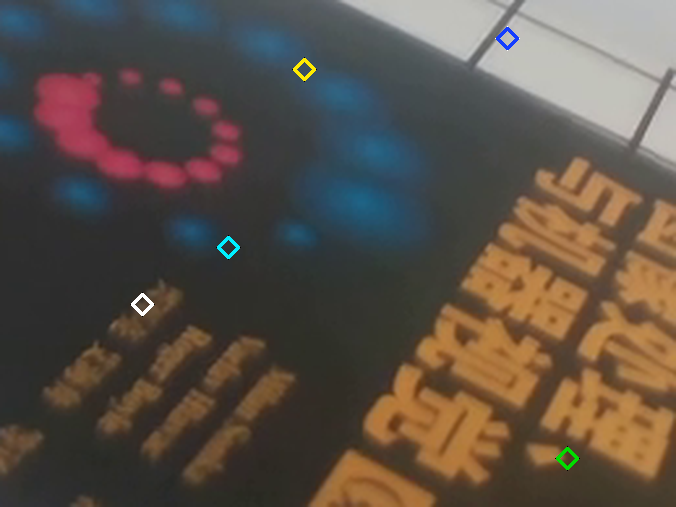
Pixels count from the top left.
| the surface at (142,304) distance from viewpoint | 24.3 cm |
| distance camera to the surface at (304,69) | 31.8 cm |
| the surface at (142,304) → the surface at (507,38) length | 21.6 cm |
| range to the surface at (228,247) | 26.2 cm |
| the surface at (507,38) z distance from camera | 43.4 cm |
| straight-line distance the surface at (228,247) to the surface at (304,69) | 6.7 cm |
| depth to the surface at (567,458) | 24.6 cm |
